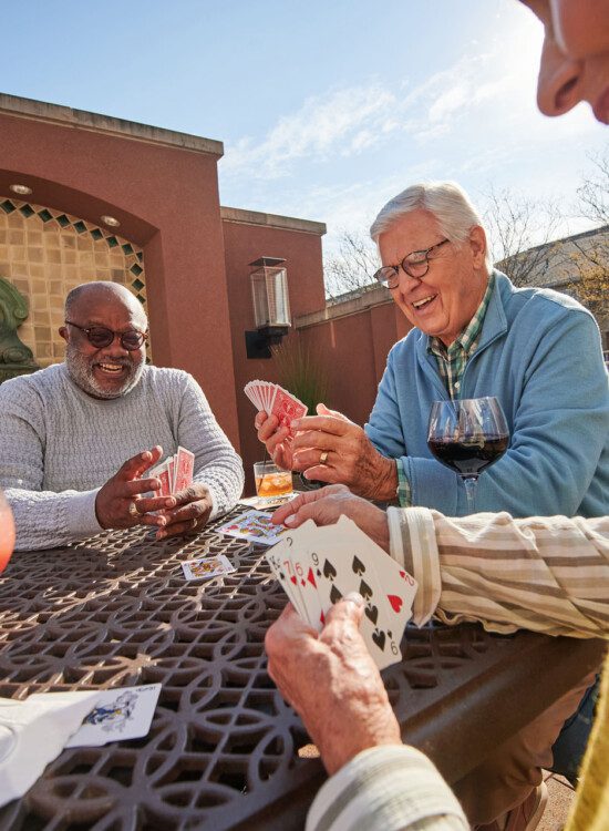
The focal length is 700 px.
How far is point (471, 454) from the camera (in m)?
0.746
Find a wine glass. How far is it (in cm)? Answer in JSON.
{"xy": [467, 438], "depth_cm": 73.5}
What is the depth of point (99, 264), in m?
2.787
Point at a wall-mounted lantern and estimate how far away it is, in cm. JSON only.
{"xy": [268, 306], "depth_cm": 359.1}
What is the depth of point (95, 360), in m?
1.233
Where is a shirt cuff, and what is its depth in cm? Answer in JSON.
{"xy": [416, 556], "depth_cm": 56.7}
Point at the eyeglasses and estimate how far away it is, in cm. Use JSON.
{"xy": [110, 335], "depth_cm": 124.6}
